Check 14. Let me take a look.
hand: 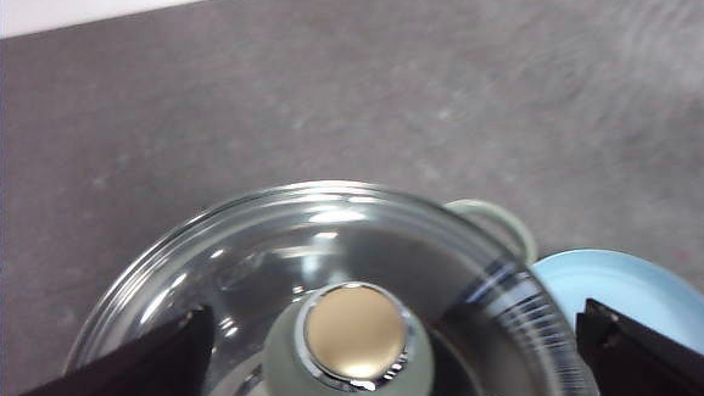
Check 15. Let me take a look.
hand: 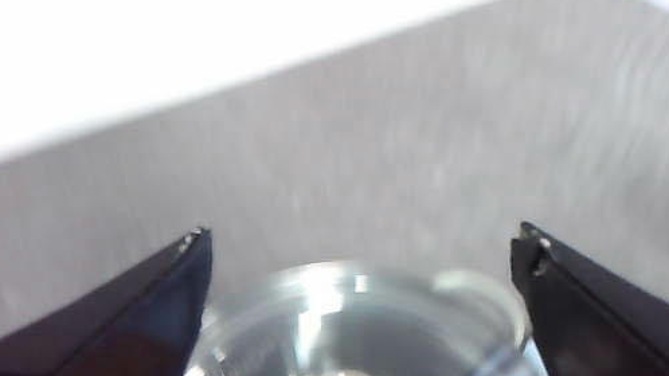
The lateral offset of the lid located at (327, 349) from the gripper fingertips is 0.9 inches to the left.
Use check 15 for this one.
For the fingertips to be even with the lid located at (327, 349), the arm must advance 7.6 inches.
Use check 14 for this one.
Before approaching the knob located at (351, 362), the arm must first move 0.7 inches to the left and 2.3 inches down.
